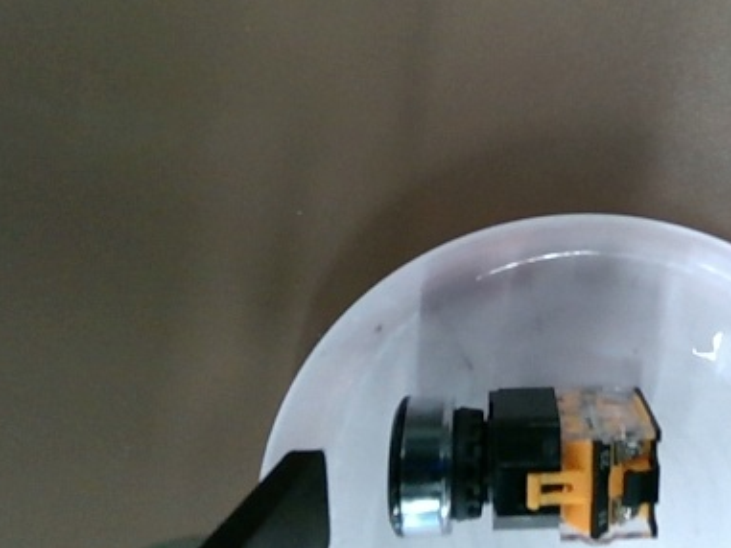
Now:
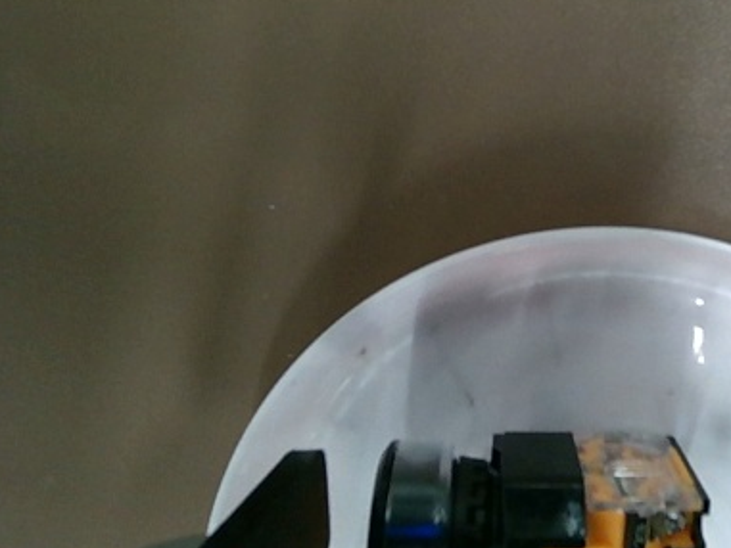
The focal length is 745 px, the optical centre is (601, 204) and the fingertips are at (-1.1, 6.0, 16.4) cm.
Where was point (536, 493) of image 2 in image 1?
[521, 432]
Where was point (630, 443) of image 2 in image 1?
[602, 394]
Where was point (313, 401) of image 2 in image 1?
[339, 371]
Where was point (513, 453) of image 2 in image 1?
[504, 404]
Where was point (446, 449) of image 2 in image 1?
[448, 402]
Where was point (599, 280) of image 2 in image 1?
[571, 260]
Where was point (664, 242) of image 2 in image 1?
[627, 226]
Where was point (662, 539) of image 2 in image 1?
[625, 463]
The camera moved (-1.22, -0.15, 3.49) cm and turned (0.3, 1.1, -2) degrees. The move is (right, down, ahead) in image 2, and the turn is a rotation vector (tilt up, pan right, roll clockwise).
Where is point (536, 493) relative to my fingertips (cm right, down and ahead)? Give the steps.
Match in image 1: (521, 432)
Lens distortion: small
With the camera's turn undone = (521, 432) rotated by (-0.3, -1.1, 2) degrees = (498, 434)
Disparity in y = 434 - 493 = -59 px
Pixels from centre = 434 - 204 = 230 px
Depth = (focal length * move down - pixels from centre * move ahead) / disparity = (745 * (-0.15) - 230 * 3.49) / (-59) = (-111.75 - 802.7) / (-59) = -914.45 / (-59) = 15.5 cm
Right of the camera = (x - centre x) * depth / focal length = (536 - 601) * 15.5 / 745 = -1.4 cm
Down from the camera = (y - centre y) * depth / focal length = (493 - 204) * 15.5 / 745 = 6.0 cm
Offset = (right, down, depth) - fingertips = (-1.4, 6.0, 15.5) - (-1.1, 6.0, 16.4) = (-0.3, 0.0, -0.9) cm
Would closing now pinch that exact spot? yes
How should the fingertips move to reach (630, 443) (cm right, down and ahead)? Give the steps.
Match in image 1: (602, 394)
Lens distortion: small
With the camera's turn undone = (602, 394) rotated by (-0.3, -1.1, 2) degrees = (581, 398)
Disparity in x = 581 - 630 = -49 px
Pixels from centre = 581 - 601 = -20 px
Depth = (focal length * move right - pixels from centre * move ahead) / disparity = (745 * (-1.22) - (-20) * 3.49) / (-49) = (-908.9 - (-69.8)) / (-49) = -839.1 / (-49) = 17.1 cm
Right of the camera = (x - centre x) * depth / focal length = (630 - 601) * 17.1 / 745 = 0.7 cm
Down from the camera = (y - centre y) * depth / focal length = (443 - 204) * 17.1 / 745 = 5.5 cm
Offset = (right, down, depth) - fingertips = (0.7, 5.5, 17.1) - (-1.1, 6.0, 16.4) = (1.8, -0.5, 0.7) cm
Would closing now pinch that exact spot? maybe
